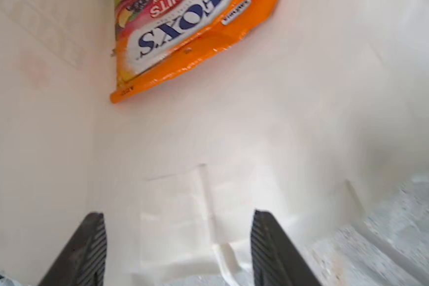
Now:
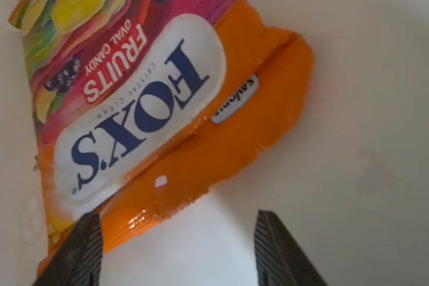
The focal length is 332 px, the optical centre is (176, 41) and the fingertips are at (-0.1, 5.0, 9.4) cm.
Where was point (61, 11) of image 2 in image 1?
out of view
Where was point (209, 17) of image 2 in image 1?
out of view
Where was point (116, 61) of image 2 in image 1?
out of view
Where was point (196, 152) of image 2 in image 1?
[209, 38]
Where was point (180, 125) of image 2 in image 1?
[204, 24]
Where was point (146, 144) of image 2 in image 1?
[183, 35]
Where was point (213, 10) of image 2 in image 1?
out of view
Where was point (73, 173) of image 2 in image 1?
[137, 51]
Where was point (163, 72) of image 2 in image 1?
out of view
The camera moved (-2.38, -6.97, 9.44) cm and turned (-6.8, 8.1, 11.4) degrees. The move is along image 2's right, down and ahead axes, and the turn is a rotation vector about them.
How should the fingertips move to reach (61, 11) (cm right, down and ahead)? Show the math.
In image 1: out of view, so can't triangulate
Depth by eye ≈ 19.2 cm
Right of the camera = (x − centre x) × depth / focal length = (61 − 176) × 19.2 / 332 = -6.7 cm
Down from the camera = (y − centre y) × depth / focal length = (11 − 41) × 19.2 / 332 = -1.7 cm
Offset = (right, down, depth) − fingertips = (-6.7, -1.7, 19.2) − (-0.1, 5.0, 9.4) = (-6.6, -6.7, 9.8) cm
If I closed now, would that point be between the fingertips? no
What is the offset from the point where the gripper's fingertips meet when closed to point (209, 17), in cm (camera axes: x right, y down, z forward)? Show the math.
In image 1: out of view, so can't triangulate
Depth by eye ≈ 14.5 cm
Right of the camera = (x − centre x) × depth / focal length = (209 − 176) × 14.5 / 332 = 1.4 cm
Down from the camera = (y − centre y) × depth / focal length = (17 − 41) × 14.5 / 332 = -1.0 cm
Offset = (right, down, depth) − fingertips = (1.4, -1.0, 14.5) − (-0.1, 5.0, 9.4) = (1.5, -6.0, 5.1) cm
If I closed now, would that point be between the fingertips? no
